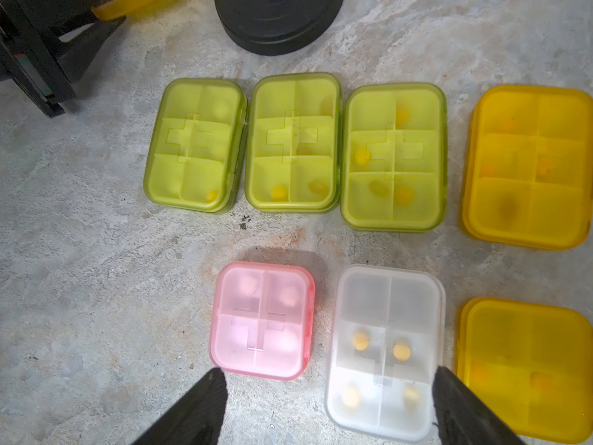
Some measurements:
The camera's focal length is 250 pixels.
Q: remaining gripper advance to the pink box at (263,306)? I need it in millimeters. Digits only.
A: 71
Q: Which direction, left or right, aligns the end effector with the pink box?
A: left
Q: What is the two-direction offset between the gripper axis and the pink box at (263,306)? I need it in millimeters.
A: left by 44, down by 30
